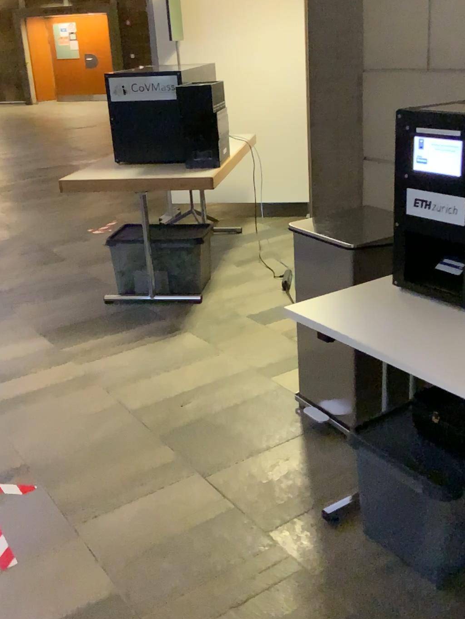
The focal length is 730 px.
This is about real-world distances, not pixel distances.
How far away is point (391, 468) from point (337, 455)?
2.23ft

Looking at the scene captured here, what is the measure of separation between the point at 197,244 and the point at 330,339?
103 inches

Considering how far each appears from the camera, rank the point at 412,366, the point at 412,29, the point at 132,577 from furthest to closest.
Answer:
1. the point at 412,29
2. the point at 132,577
3. the point at 412,366

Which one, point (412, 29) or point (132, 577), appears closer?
point (132, 577)

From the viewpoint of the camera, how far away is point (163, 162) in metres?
4.04

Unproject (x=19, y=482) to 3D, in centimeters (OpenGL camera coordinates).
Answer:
(-73, -59, -256)

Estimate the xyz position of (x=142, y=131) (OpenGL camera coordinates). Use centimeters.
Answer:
(-52, 103, -417)

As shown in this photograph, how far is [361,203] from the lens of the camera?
3371 mm

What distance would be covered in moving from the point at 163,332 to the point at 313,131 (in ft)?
4.16

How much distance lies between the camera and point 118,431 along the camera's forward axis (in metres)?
2.85

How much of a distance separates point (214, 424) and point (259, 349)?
2.33ft

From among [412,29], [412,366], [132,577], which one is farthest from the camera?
[412,29]

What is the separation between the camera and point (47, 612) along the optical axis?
6.57 feet

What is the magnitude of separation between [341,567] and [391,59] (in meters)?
2.04

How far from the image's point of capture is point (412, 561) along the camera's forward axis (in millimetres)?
2027

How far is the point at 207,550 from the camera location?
218 centimetres

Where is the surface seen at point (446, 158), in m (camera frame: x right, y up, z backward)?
(0.55, 0.39, -1.84)

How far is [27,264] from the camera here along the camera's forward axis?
492 cm

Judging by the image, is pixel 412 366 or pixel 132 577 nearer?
pixel 412 366

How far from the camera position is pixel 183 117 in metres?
4.04

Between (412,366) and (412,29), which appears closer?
(412,366)

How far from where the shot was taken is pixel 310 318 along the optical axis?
1.93m

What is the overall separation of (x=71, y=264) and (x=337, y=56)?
2447mm
